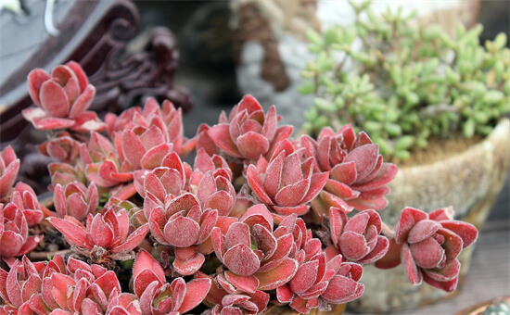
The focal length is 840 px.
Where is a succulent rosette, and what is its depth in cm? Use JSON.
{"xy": [429, 246], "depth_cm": 29.7}
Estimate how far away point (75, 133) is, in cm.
34.3
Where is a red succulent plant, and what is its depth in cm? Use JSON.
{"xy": [102, 234], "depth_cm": 27.4}
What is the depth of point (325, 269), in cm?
27.9
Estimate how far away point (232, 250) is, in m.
0.264
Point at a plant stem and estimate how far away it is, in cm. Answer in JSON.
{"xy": [46, 254], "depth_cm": 30.4}
